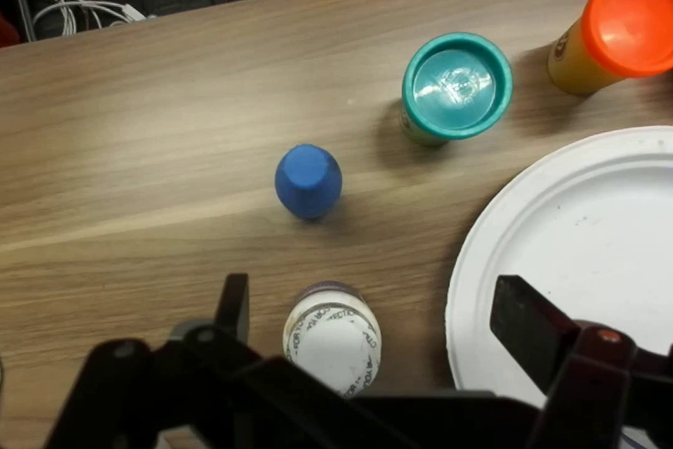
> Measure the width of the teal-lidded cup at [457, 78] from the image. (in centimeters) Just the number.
5.1
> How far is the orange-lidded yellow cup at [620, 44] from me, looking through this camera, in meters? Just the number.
0.213
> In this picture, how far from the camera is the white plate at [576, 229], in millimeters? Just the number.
264
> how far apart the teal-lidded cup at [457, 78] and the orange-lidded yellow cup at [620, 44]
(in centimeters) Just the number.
7.5
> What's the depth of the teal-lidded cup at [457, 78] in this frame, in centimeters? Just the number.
22.0
